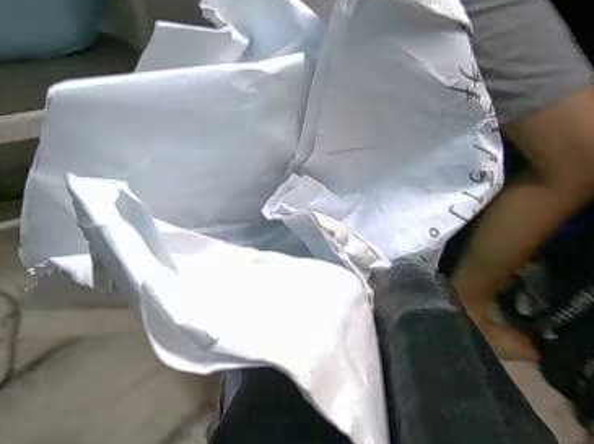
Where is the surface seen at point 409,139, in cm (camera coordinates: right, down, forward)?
(1.8, -1.3, 10.6)

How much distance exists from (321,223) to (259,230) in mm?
11

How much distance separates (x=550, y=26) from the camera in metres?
0.866

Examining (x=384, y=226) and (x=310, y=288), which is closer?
(x=310, y=288)

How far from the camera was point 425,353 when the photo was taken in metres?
0.065

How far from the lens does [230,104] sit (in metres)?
0.102

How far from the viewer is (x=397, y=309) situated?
0.077 m

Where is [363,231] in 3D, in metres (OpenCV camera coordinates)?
(0.010, 0.002, 0.103)

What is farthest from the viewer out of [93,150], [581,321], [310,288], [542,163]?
[581,321]

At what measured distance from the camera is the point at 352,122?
0.344 ft

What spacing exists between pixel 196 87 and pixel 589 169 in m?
0.881

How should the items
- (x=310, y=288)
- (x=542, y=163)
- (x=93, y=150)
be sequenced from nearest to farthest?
(x=310, y=288) → (x=93, y=150) → (x=542, y=163)

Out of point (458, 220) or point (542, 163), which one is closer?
point (458, 220)

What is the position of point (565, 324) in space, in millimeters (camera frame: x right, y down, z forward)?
(449, 172, 1096)

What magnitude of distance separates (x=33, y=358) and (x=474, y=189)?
1093 millimetres

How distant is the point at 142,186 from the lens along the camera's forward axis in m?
0.101

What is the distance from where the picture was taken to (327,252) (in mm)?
94

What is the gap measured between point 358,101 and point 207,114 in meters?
0.023

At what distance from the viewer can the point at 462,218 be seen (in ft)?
0.343

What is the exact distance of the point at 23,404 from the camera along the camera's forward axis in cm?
100.2

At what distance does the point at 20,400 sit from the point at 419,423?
3.511 ft

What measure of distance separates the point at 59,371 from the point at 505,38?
827mm

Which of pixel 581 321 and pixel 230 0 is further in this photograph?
pixel 581 321
